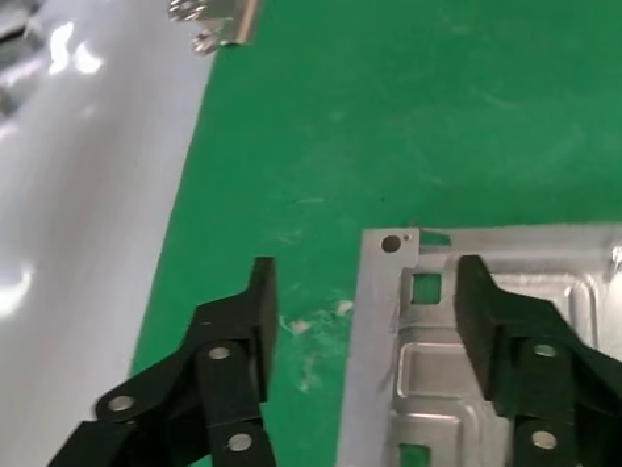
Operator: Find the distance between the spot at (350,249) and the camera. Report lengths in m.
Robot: 0.261 meters
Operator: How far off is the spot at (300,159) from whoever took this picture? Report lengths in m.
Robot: 0.295 meters
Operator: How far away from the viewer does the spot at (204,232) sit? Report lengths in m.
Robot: 0.295 meters
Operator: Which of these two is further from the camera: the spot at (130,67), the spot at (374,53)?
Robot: The spot at (130,67)
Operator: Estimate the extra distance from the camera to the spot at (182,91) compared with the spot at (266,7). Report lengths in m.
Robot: 0.108 meters
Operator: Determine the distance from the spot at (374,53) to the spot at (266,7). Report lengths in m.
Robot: 0.088 meters
